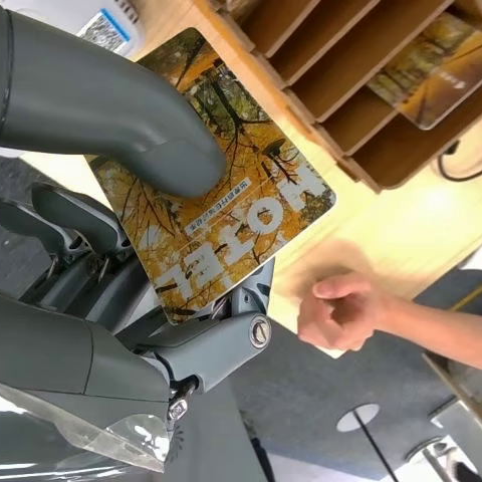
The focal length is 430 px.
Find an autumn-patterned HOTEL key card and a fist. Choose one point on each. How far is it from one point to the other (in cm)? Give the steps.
Autumn-patterned HOTEL key card: pixel (222, 246), depth ≈ 12.6 cm
Fist: pixel (343, 305), depth ≈ 45.8 cm
Offset in the image plane ≈ 14.7 cm
Depth offset = 45.8 - 12.6 = 33.2 cm
Distance = √(offset in the image plane² + depth offset²) = √(14.7² + 33.2²) = 36.3 cm
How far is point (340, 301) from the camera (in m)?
0.461
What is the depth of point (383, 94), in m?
0.236
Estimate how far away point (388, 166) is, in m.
0.250
